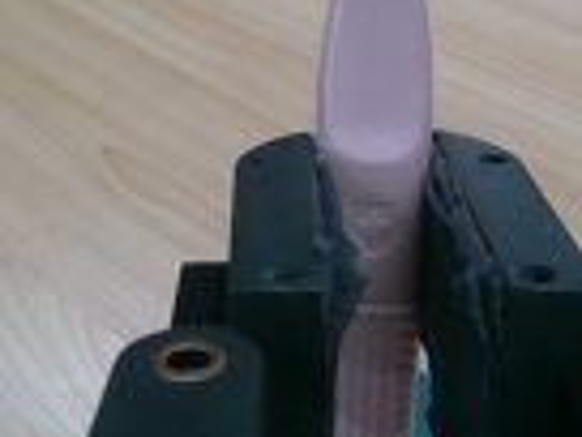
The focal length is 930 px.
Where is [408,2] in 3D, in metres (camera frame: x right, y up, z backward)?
(0.011, 0.019, -0.083)

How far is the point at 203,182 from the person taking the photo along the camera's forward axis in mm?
333

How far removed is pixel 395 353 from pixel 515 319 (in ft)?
0.07

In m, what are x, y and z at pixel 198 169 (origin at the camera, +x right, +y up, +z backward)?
(-0.033, 0.018, -0.337)

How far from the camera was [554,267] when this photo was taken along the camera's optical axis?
7.6 centimetres

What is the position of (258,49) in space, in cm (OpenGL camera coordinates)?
(-1.3, 6.8, -37.2)

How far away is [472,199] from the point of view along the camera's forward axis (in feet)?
0.28

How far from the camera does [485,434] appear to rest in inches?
2.98

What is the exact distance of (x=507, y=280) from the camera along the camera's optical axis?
7.3 cm

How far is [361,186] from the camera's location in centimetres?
8.6

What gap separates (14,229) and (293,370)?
26.9cm

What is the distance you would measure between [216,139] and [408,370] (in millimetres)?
257

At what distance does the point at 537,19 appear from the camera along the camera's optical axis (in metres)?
0.37

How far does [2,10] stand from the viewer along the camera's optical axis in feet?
1.30

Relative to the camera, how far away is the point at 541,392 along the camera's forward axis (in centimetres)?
7.5
